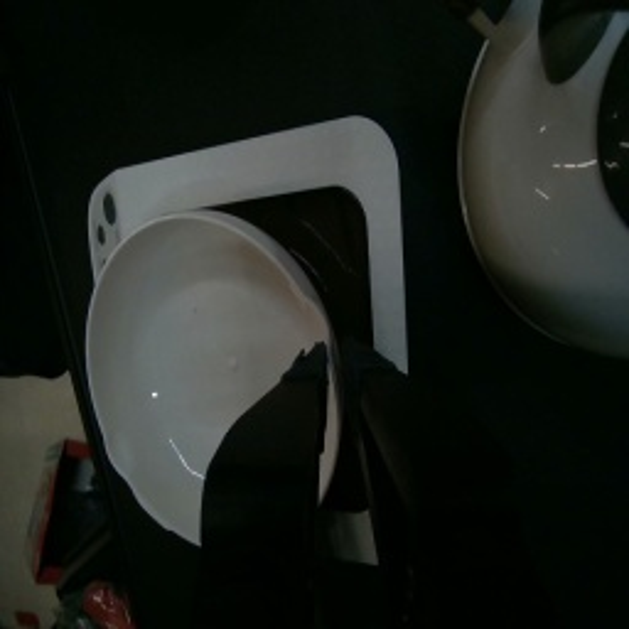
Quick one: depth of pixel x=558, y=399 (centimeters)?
15.8
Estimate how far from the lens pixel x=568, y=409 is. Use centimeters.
15.7
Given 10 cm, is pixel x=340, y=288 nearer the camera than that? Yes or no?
No
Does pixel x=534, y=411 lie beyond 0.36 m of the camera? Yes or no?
No
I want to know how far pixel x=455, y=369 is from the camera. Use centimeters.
17.1
